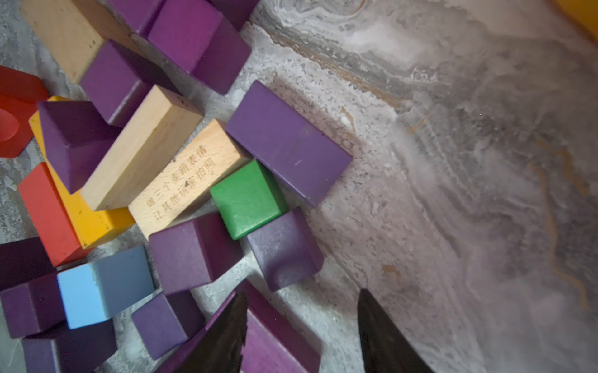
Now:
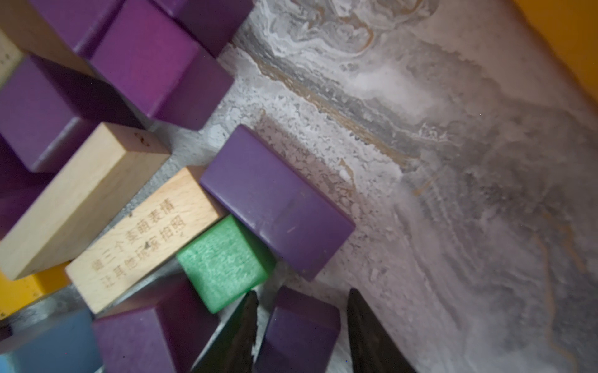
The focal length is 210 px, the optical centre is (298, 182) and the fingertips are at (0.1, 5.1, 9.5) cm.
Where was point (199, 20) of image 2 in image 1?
[223, 0]
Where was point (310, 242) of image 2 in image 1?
[313, 172]
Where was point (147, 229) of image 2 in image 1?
[186, 171]
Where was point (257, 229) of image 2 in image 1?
[270, 165]
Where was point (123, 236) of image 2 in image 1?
[169, 178]
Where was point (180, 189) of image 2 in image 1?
[211, 136]
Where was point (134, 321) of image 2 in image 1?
[178, 232]
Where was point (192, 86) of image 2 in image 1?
[219, 50]
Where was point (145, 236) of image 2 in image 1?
[185, 176]
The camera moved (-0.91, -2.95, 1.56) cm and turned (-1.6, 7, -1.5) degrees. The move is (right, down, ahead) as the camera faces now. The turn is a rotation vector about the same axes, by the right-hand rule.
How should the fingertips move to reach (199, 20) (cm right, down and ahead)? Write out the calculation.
Match in image 1: (223, 0)
Lens distortion: small, but non-square pixels can throw off triangulation
Depth: about 7.7 cm
Right of the camera: about -3.7 cm
Down from the camera: about -5.6 cm
Offset = (right, down, depth) - fingertips = (-3.7, -5.6, 7.7) - (0.1, 5.1, 9.5) = (-3.8, -10.7, -1.8) cm
Is that point where the fingertips would close? no
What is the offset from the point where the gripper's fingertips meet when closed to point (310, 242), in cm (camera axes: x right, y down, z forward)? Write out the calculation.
Match in image 1: (313, 172)
Lens distortion: small
Without the rotation = (313, 172) rotated by (1.6, -7, 1.5) degrees = (288, 166)
Disparity in y = 166 - 242 = -76 px
Pixels from centre = 166 - 182 = -16 px
Depth = (focal length * move down - pixels from centre * move ahead) / disparity = (210 * (-2.95) - (-16) * 1.56) / (-76) = (-619.5 - (-24.96)) / (-76) = -594.54 / (-76) = 7.8 cm
Right of the camera = (x - centre x) * depth / focal length = (310 - 298) * 7.8 / 210 = 0.4 cm
Down from the camera = (y - centre y) * depth / focal length = (242 - 182) * 7.8 / 210 = 2.2 cm
Offset = (right, down, depth) - fingertips = (0.4, 2.2, 7.8) - (0.1, 5.1, 9.5) = (0.3, -2.9, -1.7) cm
Is that point where the fingertips would close? no
